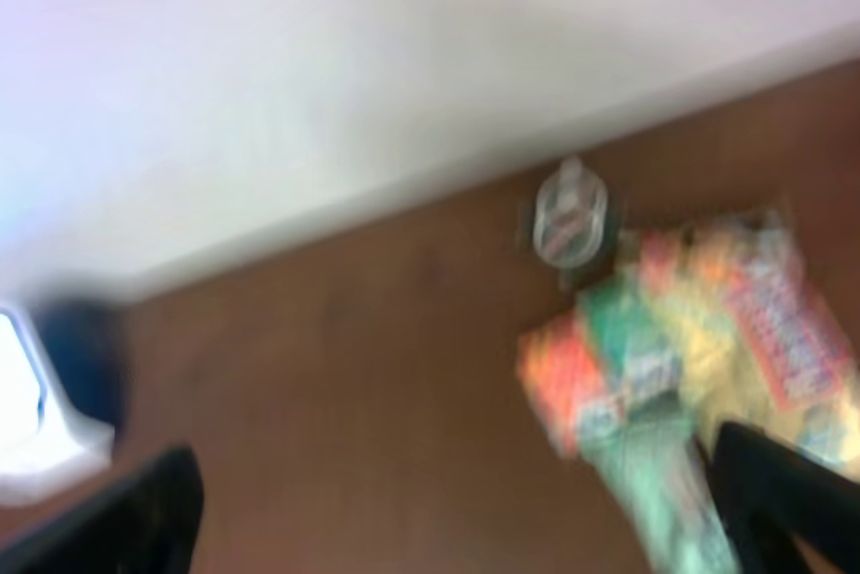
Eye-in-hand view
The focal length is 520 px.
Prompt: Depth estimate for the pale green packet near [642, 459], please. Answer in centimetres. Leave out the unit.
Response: 34.3

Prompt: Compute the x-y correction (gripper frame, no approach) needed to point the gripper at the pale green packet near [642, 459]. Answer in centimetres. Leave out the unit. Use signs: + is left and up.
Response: [-13.3, -17.7]

